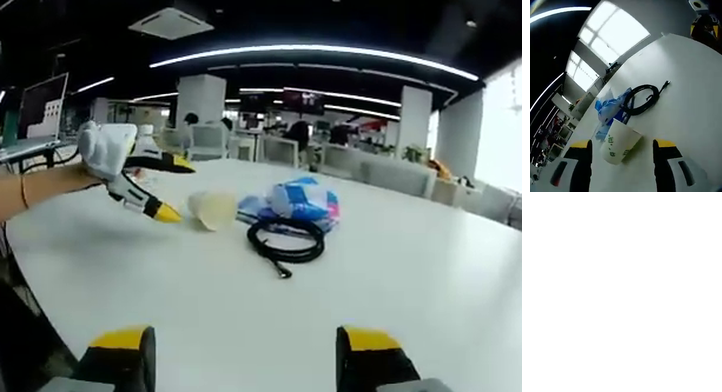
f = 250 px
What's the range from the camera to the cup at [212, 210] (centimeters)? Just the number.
43.7
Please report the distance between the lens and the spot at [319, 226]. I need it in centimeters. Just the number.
45.5
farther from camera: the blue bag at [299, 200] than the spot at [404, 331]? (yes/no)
yes
